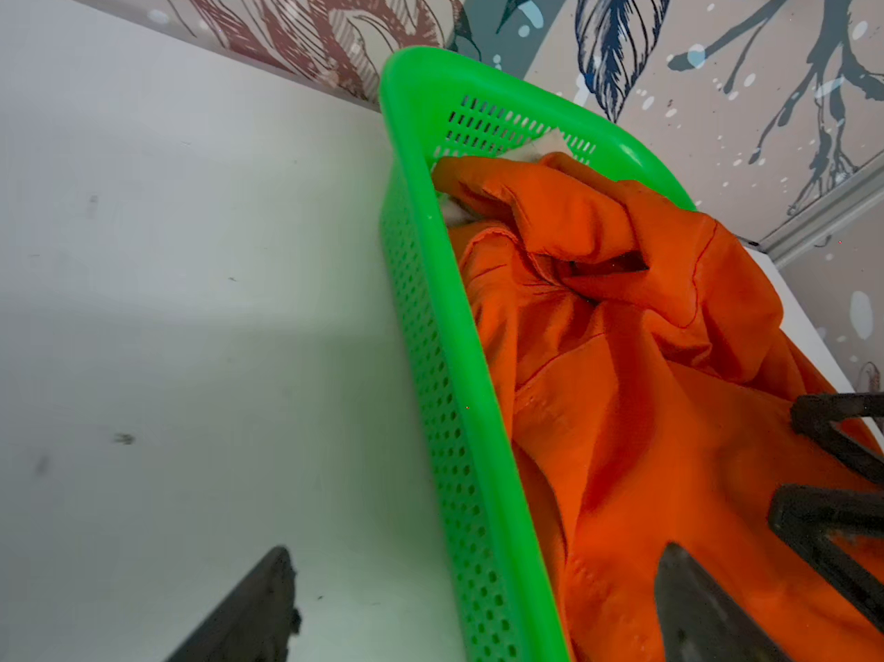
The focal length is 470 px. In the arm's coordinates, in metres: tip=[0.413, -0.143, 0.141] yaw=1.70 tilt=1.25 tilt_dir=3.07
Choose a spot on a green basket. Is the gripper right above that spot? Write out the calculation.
Green basket: pixel (454, 106)
Where the gripper would land: (297, 652)
Gap right in the image ≈ 0.017 m
Gap up in the image ≈ 0.262 m
Image right, in the arm's axes = (cos(yaw), sin(yaw)) = (cos(1.70), sin(1.70)) = (-0.129, 0.992)
Image up, in the arm's axes = (-sin(yaw), cos(yaw)) = (-0.992, -0.129)
Move = gap right × image right + gap up × image up = 0.017 × (-0.129, 0.992) + 0.262 × (-0.992, -0.129) = (-0.262, -0.017) m
New position = tip + move = (0.413, -0.143) + (-0.262, -0.017) = (0.151, -0.160) m
Length of the move = √((-0.262)² + (-0.017)²) = 0.263 m
Lined up (within 0.02 m)? 0.263 ≥ 0.02, so no
